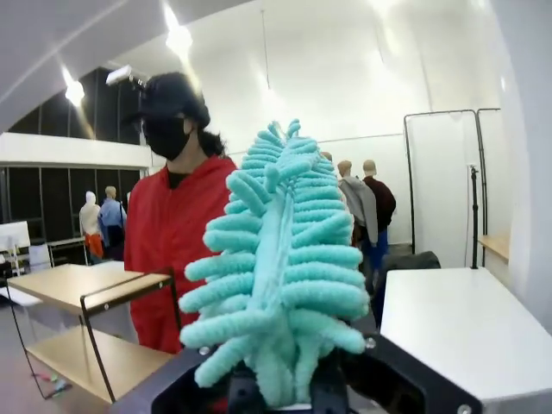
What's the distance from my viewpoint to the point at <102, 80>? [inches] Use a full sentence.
The range from the camera to the point at <102, 80> is 241 inches.
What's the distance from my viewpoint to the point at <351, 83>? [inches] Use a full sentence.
The range from the camera to the point at <351, 83> is 202 inches.
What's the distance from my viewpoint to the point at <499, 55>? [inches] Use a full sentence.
The range from the camera to the point at <499, 55> is 45 inches.
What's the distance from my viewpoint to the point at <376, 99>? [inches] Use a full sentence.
The range from the camera to the point at <376, 99> is 200 inches.
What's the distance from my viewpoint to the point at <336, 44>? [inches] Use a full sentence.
The range from the camera to the point at <336, 44> is 200 inches.
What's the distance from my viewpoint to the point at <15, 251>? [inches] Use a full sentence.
The range from the camera to the point at <15, 251> is 144 inches.
